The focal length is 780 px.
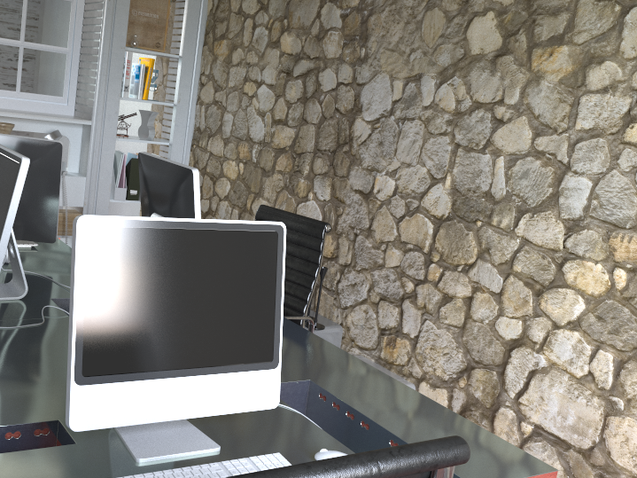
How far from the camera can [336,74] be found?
3.89 metres

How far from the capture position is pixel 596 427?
8.88ft

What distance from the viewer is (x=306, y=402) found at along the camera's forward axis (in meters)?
2.20

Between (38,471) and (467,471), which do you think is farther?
(467,471)

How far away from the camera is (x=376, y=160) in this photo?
11.9ft

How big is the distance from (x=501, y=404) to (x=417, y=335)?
505mm

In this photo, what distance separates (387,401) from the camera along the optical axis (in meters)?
2.12

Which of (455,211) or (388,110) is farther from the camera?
(388,110)

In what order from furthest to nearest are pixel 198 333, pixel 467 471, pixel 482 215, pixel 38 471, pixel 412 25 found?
pixel 412 25 > pixel 482 215 > pixel 467 471 > pixel 198 333 > pixel 38 471

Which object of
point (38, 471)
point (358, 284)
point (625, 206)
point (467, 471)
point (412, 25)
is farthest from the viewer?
point (358, 284)

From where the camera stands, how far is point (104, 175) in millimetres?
4840

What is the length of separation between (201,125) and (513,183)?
8.48 feet

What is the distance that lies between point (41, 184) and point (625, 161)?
6.88 feet

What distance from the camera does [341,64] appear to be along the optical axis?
12.6 feet

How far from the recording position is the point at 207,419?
1826 mm

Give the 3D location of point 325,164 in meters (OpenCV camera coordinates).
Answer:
(0.03, -0.37, 3.94)

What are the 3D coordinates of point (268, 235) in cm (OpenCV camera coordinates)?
(-11, -1, 173)

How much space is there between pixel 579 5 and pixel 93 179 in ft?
10.2

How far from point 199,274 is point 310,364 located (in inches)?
30.7

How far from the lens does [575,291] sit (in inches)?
109

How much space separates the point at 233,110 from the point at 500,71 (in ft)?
6.75

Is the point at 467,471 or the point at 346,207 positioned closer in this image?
the point at 467,471

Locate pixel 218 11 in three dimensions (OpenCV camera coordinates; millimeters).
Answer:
(-629, -1426, 4874)
